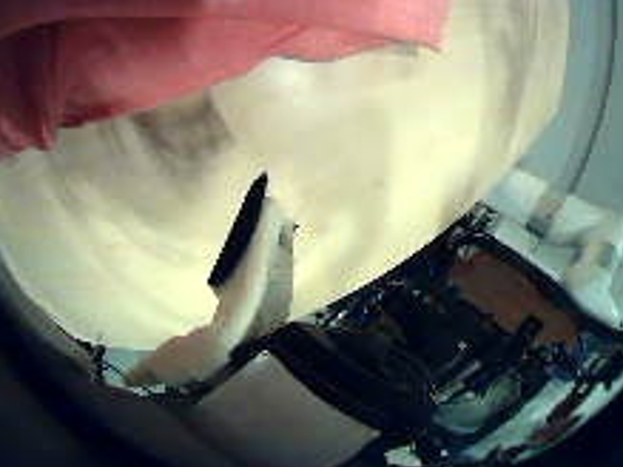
Is the surface at (320, 95) farther from the camera than the surface at (513, 69)? True or false? false
From the camera, how far is the surface at (357, 118)? (Unit: centimeters) 11.1
Estimate the distance between the camera and the surface at (246, 146). (Unit: centimeters) 10.4
